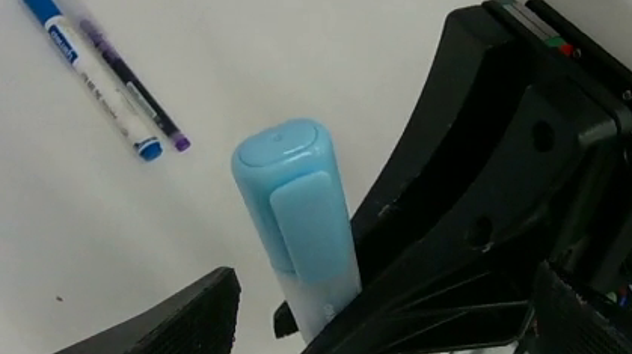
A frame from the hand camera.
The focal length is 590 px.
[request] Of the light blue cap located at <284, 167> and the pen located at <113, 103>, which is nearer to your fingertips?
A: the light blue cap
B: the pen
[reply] A
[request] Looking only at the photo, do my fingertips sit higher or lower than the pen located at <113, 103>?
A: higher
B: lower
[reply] B
